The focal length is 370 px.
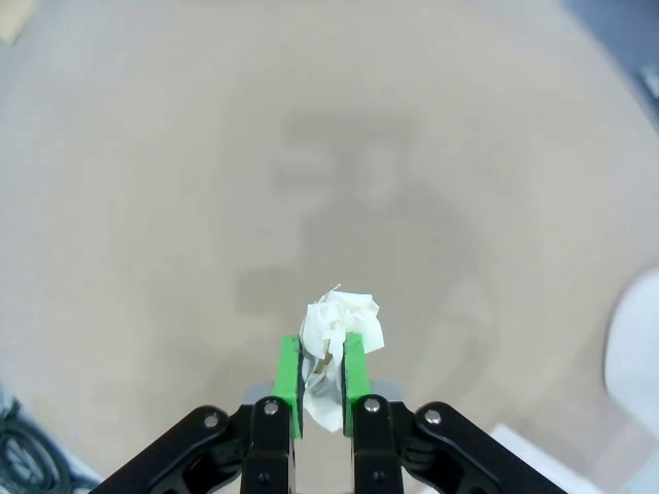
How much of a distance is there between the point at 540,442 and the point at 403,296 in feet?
0.670

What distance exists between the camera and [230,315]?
253 millimetres

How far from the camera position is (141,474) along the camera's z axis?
0.072 metres

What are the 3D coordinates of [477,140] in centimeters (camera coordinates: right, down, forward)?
(9.7, -7.6, 22.4)

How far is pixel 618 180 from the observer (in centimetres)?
22.6

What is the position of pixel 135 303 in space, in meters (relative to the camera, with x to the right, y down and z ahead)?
(-0.145, 0.035, 0.252)

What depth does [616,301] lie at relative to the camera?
0.246 meters

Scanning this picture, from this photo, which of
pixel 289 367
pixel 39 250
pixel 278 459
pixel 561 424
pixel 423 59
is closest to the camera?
pixel 278 459

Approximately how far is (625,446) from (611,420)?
6.7cm

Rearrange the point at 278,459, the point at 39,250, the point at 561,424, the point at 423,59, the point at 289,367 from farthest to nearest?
1. the point at 561,424
2. the point at 39,250
3. the point at 423,59
4. the point at 289,367
5. the point at 278,459

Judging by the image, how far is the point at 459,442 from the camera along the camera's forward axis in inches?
3.35

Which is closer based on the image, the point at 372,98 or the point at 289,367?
the point at 289,367

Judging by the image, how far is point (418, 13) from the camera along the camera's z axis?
0.679ft

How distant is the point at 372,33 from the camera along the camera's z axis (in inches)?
8.31

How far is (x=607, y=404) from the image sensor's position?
10.52 inches

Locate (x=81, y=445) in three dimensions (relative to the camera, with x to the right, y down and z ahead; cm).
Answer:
(-25.3, 19.3, 28.7)

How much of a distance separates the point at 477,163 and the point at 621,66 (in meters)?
0.168

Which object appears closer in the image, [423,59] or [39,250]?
[423,59]

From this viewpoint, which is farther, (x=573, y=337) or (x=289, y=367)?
(x=573, y=337)

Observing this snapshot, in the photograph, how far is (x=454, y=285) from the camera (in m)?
0.245

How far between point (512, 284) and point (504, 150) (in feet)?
0.308

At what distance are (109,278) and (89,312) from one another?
1.56 inches

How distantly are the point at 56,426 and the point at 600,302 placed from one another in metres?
0.525
